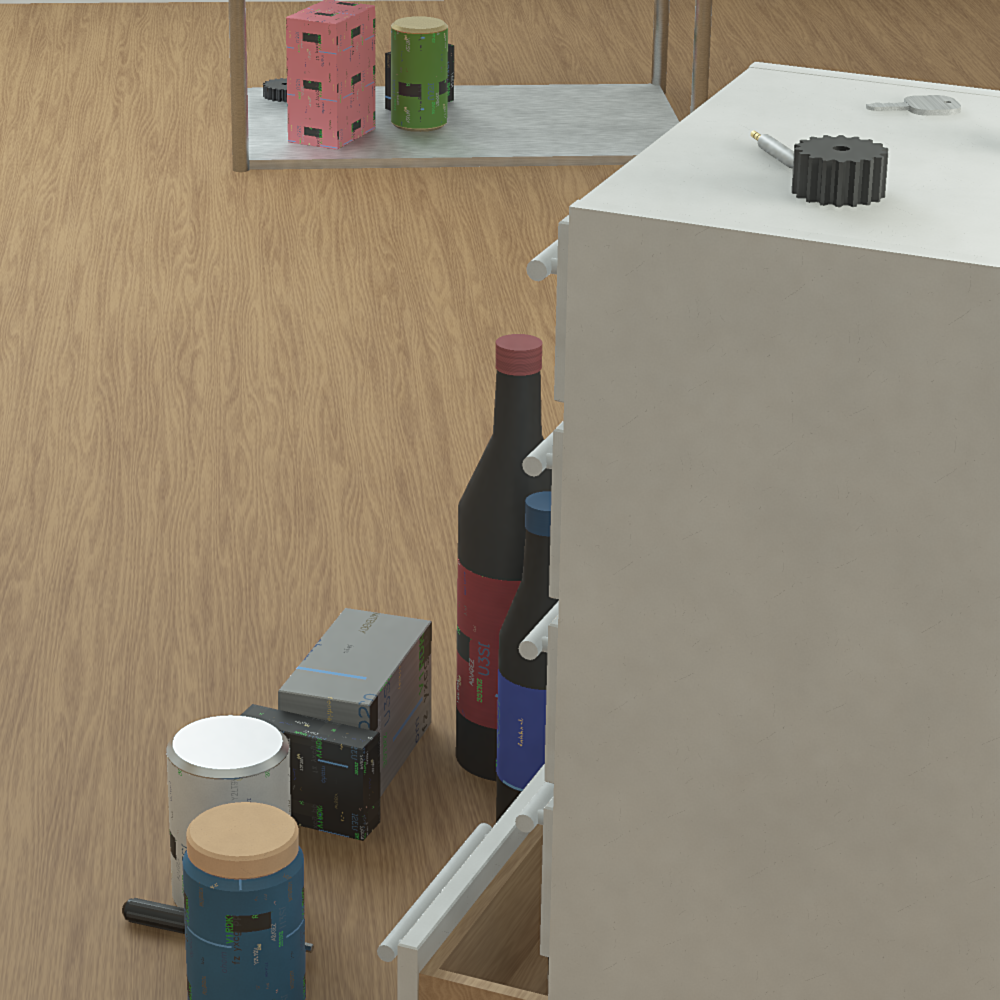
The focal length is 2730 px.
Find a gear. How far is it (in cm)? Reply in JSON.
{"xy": [839, 170], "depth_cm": 124.5}
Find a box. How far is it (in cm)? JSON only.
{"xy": [329, 772], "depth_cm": 174.9}
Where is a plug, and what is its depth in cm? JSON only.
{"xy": [774, 148], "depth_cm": 131.5}
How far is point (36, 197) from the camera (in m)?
2.974
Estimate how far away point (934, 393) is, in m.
1.211
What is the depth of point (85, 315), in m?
2.640
